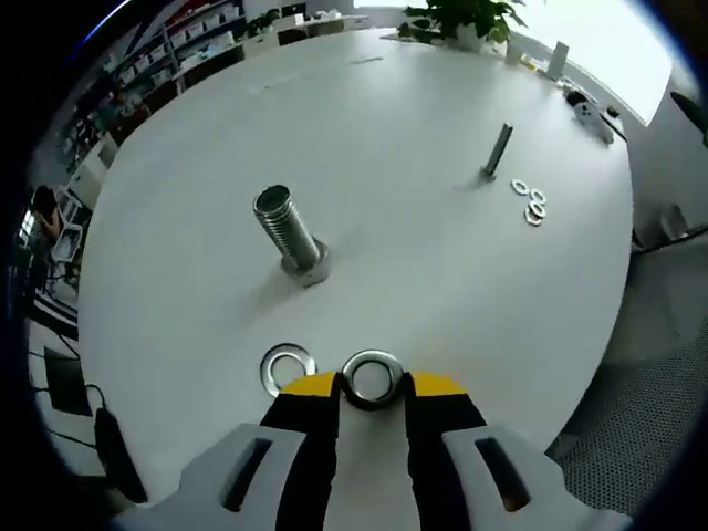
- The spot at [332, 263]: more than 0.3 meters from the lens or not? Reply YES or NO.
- NO
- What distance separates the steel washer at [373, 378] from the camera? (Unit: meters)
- 0.122 meters
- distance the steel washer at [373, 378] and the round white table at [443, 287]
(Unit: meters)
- 0.071 meters
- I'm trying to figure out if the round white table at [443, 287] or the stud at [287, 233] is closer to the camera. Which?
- the stud
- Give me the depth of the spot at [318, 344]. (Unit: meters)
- 0.131 meters
